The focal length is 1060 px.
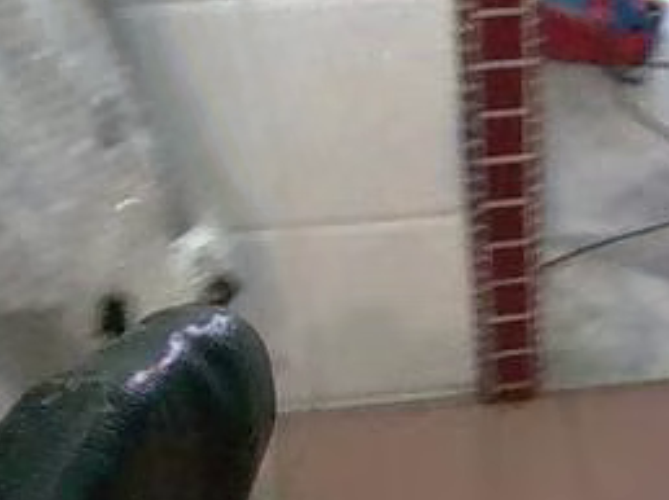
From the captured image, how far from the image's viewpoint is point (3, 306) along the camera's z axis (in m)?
0.373

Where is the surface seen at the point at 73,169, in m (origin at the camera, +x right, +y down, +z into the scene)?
(-0.088, -0.027, 0.386)

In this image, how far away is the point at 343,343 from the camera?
1079mm

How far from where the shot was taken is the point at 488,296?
1.043m

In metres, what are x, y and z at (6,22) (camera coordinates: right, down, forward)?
(-0.103, -0.072, 0.364)

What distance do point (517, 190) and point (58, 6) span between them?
2.084 ft

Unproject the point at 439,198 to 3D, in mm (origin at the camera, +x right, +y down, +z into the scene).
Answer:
(98, -48, 983)

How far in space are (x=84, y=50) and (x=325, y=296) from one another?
0.654 metres

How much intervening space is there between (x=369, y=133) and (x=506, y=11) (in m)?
0.163

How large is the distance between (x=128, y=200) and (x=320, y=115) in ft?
1.759

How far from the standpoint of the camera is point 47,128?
374 millimetres

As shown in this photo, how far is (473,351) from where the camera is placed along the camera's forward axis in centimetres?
109.0

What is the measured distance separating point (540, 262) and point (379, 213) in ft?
0.565

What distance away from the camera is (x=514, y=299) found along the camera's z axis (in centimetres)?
104.8

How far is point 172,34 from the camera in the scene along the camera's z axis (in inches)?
35.29

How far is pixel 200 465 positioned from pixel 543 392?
1.092m

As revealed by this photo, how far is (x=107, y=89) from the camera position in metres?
0.413

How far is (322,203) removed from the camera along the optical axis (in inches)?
38.77
